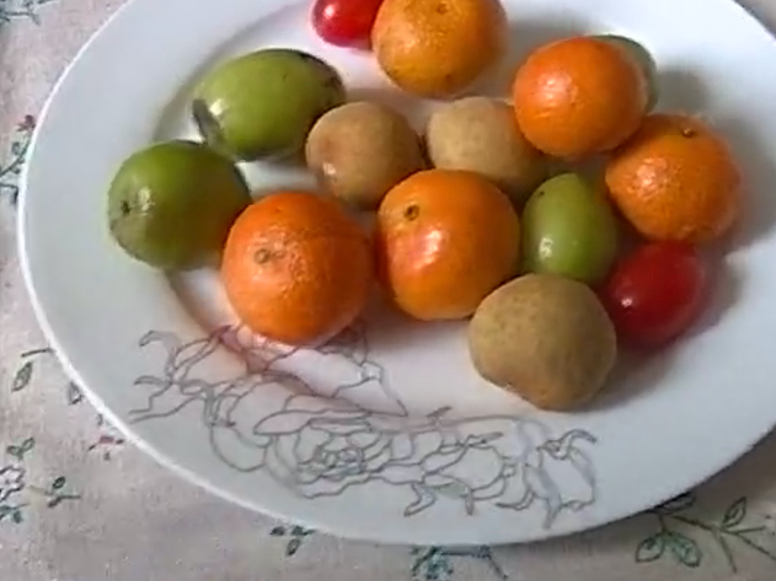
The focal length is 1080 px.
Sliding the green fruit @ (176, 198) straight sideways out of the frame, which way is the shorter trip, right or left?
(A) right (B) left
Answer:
(B) left
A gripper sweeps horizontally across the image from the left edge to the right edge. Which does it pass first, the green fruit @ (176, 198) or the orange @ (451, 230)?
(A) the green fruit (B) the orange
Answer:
(A) the green fruit
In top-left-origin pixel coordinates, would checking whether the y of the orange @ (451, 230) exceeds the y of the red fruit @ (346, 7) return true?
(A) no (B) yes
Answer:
(B) yes
